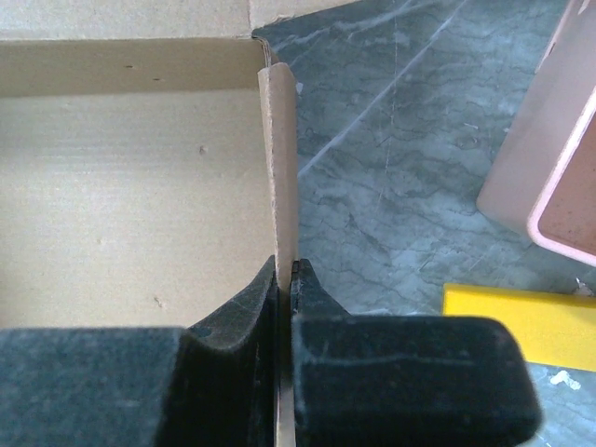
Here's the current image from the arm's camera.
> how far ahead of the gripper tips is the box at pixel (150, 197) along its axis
4.2 centimeters
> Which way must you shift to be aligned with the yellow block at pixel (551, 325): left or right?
right
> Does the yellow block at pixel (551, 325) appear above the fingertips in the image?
no
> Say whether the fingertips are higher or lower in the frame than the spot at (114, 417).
higher
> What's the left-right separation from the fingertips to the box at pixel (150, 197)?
7.4 centimeters to the left
